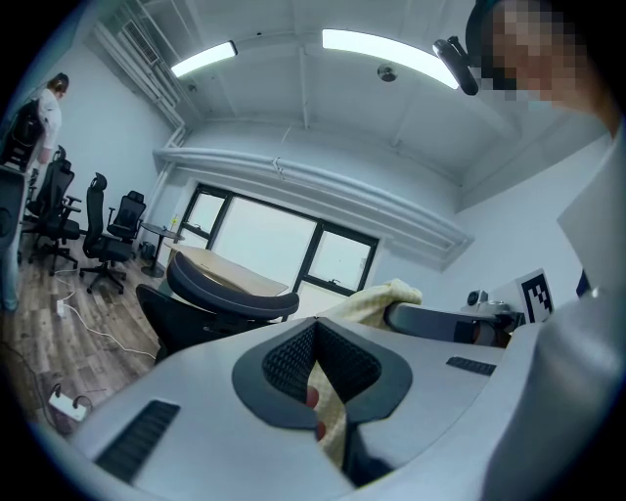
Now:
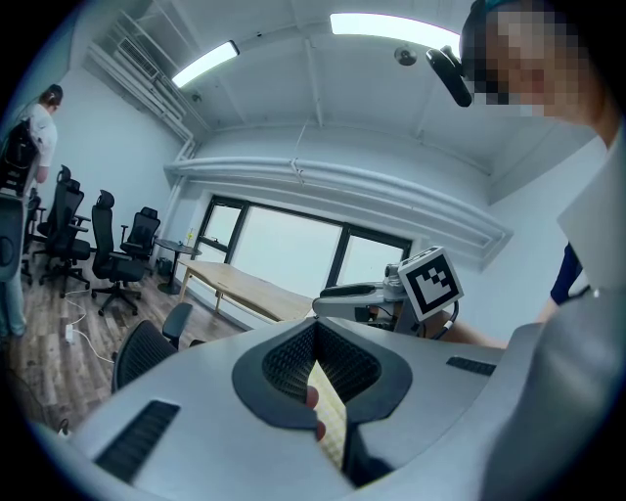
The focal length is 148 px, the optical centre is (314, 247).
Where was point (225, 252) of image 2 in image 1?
[207, 239]
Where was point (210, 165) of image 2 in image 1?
[199, 155]
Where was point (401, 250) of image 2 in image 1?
[368, 247]
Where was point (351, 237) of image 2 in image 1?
[324, 232]
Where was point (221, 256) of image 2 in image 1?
[202, 243]
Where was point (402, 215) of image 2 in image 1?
[370, 216]
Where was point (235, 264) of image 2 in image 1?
[216, 250]
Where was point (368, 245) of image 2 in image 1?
[339, 240]
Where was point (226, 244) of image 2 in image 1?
[208, 231]
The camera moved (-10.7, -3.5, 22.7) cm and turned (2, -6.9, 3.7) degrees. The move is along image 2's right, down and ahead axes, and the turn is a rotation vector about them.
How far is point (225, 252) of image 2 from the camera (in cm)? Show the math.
Same point in image 1: (207, 239)
Lens distortion: too large to triangulate
Depth by eye ~ 250.1 cm
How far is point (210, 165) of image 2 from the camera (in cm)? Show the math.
Same point in image 1: (199, 155)
Lens distortion: too large to triangulate
Depth by eye ~ 185.6 cm
